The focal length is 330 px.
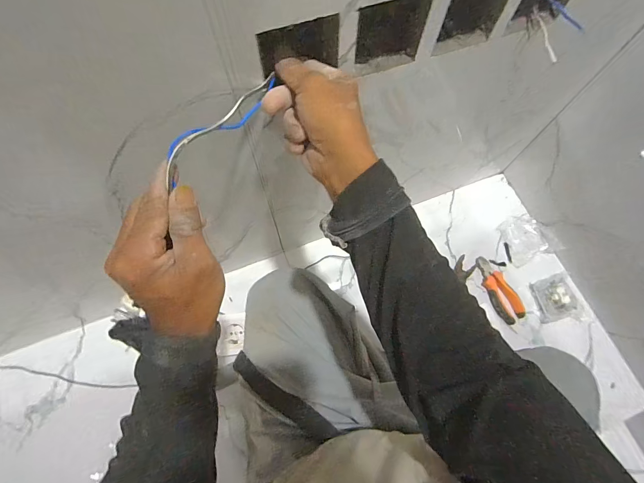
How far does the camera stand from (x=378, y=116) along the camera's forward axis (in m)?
0.913

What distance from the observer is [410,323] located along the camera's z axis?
0.949 ft

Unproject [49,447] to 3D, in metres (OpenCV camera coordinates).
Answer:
(-0.511, 0.389, 0.623)

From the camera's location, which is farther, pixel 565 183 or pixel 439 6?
pixel 565 183

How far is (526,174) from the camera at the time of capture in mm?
762

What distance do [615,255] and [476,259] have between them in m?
0.262

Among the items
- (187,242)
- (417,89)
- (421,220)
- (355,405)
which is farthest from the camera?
(417,89)

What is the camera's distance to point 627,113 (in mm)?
558

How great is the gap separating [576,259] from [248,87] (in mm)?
782

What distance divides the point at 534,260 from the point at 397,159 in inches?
16.06

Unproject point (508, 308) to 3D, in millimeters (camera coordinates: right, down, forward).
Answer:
(411, 147, 694)

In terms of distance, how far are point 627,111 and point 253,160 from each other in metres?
0.647

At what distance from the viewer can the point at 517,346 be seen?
670mm

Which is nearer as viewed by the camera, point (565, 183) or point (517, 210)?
point (565, 183)

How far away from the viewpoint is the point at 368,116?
0.904 m

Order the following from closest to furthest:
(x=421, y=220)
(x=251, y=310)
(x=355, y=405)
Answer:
1. (x=355, y=405)
2. (x=251, y=310)
3. (x=421, y=220)

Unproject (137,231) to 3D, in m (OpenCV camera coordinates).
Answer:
(-0.130, -0.006, 0.238)

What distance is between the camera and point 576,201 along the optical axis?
680mm

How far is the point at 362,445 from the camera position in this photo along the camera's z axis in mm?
375

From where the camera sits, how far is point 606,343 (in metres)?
0.694

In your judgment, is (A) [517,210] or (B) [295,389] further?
(A) [517,210]

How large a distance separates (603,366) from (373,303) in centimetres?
76.4

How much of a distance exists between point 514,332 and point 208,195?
667 mm
